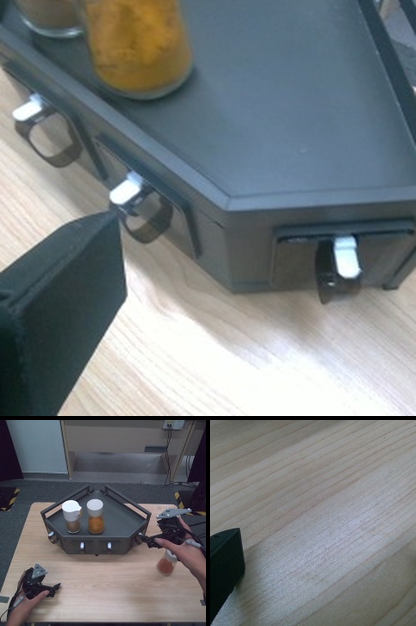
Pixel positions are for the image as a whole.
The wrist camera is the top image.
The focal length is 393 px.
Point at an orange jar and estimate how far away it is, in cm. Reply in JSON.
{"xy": [135, 33], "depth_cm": 20.7}
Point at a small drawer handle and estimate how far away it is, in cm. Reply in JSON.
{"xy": [344, 257], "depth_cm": 21.0}
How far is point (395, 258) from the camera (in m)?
0.251
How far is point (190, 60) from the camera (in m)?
0.243
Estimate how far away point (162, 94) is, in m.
0.240
